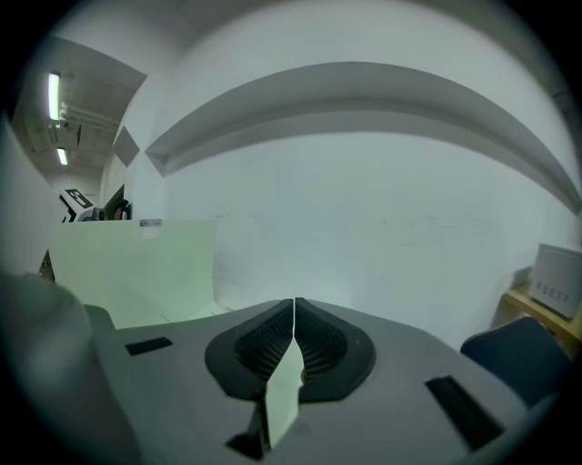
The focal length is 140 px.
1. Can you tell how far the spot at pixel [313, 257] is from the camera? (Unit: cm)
The spot at pixel [313, 257] sits about 44.9cm away.
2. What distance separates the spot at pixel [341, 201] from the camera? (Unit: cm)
The depth is 40.8cm.
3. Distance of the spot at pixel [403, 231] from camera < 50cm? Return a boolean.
True
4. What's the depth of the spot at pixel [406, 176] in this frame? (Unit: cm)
Maybe 33.9cm.
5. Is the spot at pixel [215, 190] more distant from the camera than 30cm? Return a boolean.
True
